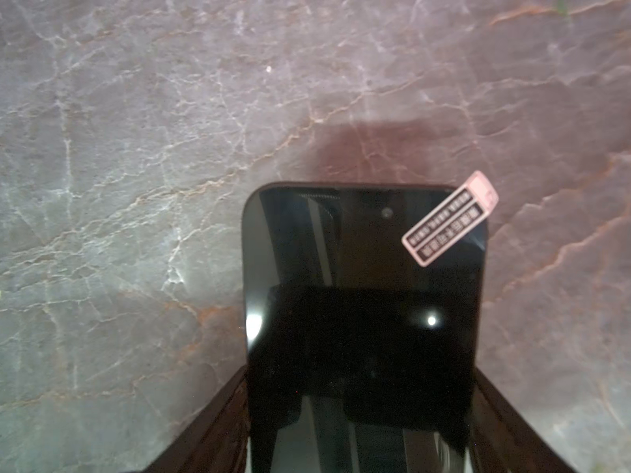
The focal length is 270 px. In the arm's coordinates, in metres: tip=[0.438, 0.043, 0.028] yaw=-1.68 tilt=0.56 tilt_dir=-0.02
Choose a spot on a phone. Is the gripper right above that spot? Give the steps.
Phone: pixel (354, 416)
Going straight down, the gripper lands at: (348, 381)
Offset right in the image ≈ 0.002 m
Offset up in the image ≈ -0.004 m
Image right, in the arm's axes = (cos(yaw), sin(yaw)) = (cos(-1.68), sin(-1.68)) = (-0.109, -0.994)
Image up, in the arm's axes = (-sin(yaw), cos(yaw)) = (0.994, -0.109)
Move = offset right × image right + offset up × image up = 0.002 × (-0.109, -0.994) + (-0.004) × (0.994, -0.109) = (-0.004, -0.002) m
Target = tip + move = (0.438, 0.043) + (-0.004, -0.002) = (0.434, 0.041) m
Length of the move = √((-0.004)² + (-0.002)²) = 0.004 m
Lined up (within 0.02 m)? 0.004 < 0.02, so yes
